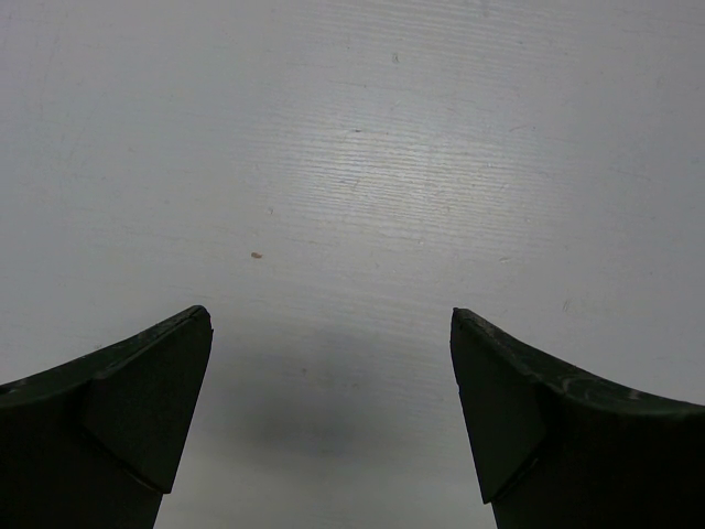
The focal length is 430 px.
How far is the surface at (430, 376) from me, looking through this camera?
~27.7 cm

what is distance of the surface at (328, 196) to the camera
~27.6 cm

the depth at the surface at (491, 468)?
~10.7 cm

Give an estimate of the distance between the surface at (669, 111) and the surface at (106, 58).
~36.1 cm

